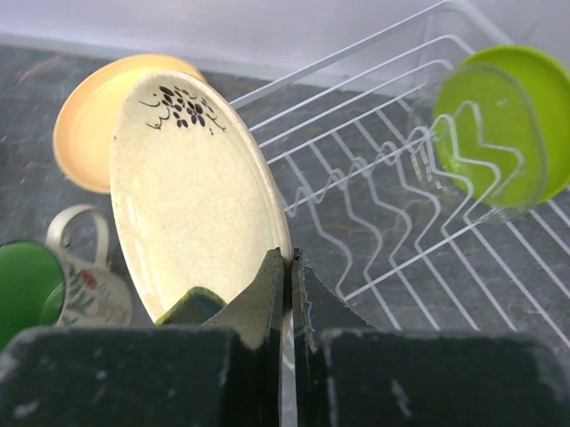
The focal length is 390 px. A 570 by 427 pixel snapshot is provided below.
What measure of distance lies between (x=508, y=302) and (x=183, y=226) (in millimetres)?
324

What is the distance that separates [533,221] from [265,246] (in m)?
0.353

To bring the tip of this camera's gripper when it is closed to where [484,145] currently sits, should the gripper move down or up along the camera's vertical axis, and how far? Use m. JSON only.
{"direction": "up", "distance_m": 0.081}

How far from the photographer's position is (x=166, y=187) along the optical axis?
0.677ft

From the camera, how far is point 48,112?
1.730 ft

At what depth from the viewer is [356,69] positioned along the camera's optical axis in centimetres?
48.0

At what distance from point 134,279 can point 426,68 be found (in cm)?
38.9

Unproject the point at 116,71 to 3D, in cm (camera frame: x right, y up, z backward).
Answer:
(-22.1, 18.6, -50.7)

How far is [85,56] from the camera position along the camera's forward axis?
0.561m

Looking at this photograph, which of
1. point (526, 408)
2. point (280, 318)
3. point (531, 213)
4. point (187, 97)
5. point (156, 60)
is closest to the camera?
point (526, 408)

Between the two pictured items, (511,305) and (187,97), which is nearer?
(187,97)

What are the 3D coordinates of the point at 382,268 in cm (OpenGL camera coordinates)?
(10.0, -5.6, -39.3)

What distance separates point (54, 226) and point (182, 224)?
21.1 cm

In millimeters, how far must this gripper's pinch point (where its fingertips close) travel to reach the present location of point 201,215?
64

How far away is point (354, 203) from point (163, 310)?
0.837 feet

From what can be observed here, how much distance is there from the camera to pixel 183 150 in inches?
7.44

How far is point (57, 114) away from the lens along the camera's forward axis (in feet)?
1.720

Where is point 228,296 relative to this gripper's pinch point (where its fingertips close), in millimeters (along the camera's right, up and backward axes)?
(-30, -24, -43)

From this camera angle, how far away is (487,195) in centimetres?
37.5

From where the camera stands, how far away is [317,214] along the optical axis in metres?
0.423

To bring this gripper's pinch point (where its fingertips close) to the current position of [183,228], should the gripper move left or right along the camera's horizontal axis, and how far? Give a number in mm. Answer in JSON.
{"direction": "left", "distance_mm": 55}

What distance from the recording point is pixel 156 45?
54.7cm

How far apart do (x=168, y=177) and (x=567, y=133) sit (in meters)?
0.310

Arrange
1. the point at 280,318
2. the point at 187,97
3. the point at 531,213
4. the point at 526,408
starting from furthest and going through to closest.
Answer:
the point at 531,213 > the point at 187,97 > the point at 280,318 > the point at 526,408

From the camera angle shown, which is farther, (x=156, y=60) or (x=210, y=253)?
(x=156, y=60)

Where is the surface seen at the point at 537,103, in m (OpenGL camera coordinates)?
(0.211, 0.092, -0.315)

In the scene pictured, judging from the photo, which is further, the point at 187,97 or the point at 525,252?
the point at 525,252
